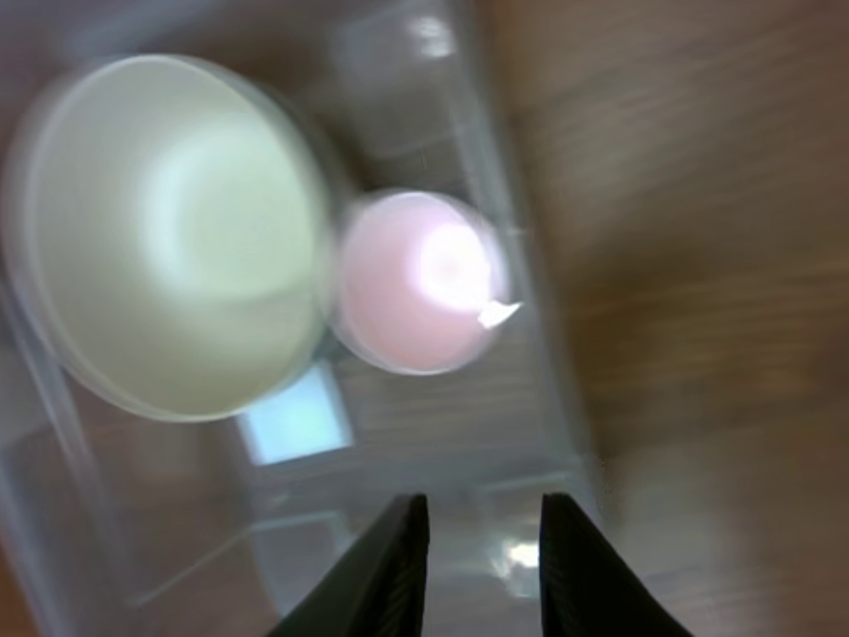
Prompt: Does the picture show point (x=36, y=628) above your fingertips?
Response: No.

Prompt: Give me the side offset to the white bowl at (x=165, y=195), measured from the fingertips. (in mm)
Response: Left by 178 millimeters.

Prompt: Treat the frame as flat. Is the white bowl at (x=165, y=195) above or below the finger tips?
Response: Above.

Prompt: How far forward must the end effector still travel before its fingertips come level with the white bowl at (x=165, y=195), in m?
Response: ~0.254 meters.

